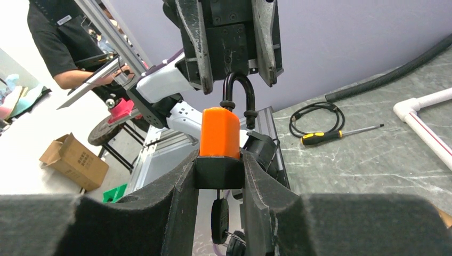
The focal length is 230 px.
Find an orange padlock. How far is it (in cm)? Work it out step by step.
Location: (220, 125)
Endpoints: (219, 156), (222, 108)
Size in the image = sqrt((222 - 219)^2 + (156 - 108)^2) = 48 px
Actual size ≈ 2.5 cm
Distance = focal length * actual size / size in the image = 230 * 2.5 / 48 = 12.0 cm
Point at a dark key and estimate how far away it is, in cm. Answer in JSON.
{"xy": [220, 206], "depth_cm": 12.8}
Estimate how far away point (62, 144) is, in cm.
232.4
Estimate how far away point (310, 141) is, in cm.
61.0
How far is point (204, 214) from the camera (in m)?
0.619
